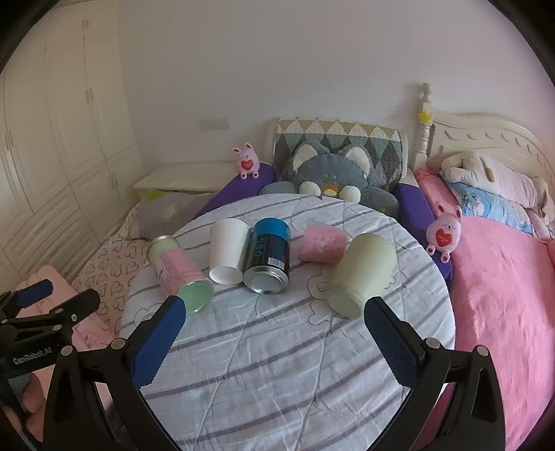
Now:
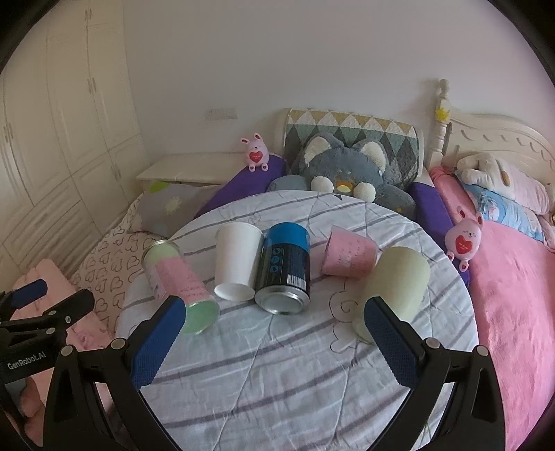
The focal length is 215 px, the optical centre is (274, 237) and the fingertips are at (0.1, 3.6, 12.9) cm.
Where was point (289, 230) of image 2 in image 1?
[272, 223]
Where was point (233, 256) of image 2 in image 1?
[224, 245]
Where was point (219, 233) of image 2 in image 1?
[212, 228]
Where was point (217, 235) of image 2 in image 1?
[211, 230]
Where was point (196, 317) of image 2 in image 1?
[194, 295]
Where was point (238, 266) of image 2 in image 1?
[229, 253]
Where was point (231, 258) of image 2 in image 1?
[223, 247]
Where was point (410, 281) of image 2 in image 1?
[374, 262]
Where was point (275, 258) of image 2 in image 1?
[259, 245]
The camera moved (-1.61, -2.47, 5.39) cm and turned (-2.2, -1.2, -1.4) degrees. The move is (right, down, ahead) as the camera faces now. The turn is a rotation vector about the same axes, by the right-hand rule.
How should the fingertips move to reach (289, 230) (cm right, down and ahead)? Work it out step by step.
Same point in image 1: (272, 223)
Lens distortion: small
Corrected for the turn = (272, 223) rotated by (2.2, 1.2, 1.4) degrees = (277, 215)
Shift in y = 215 - 230 = -15 px
Pixels from centre = 215 - 237 = -22 px
Depth = (focal length · move down - pixels from centre · move ahead) / shift = (215 · (-2.47) - (-22) · 5.39) / (-15) = (-531.05 - (-118.58)) / (-15) = -412.47 / (-15) = 27.5 cm
Right of the camera = (x - centre x) · depth / focal length = (289 - 274) · 27.5 / 215 = 1.9 cm
Down from the camera = (y - centre y) · depth / focal length = (230 - 237) · 27.5 / 215 = -0.9 cm
From the fingertips = (right, down, depth) - fingertips = (1.9, -0.9, 27.5) - (0.1, 3.6, 12.9) = (1.8, -4.5, 14.6) cm
Between the fingers? no
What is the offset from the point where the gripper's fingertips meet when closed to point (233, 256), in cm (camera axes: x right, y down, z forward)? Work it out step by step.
Same point in image 1: (224, 245)
Lens distortion: too large to triangulate
Depth by eye ≈ 25.7 cm
Right of the camera = (x - centre x) · depth / focal length = (233 - 274) · 25.7 / 215 = -4.9 cm
Down from the camera = (y - centre y) · depth / focal length = (256 - 237) · 25.7 / 215 = 2.3 cm
From the fingertips = (right, down, depth) - fingertips = (-4.9, 2.3, 25.7) - (0.1, 3.6, 12.9) = (-5.0, -1.3, 12.8) cm
Between the fingers? no
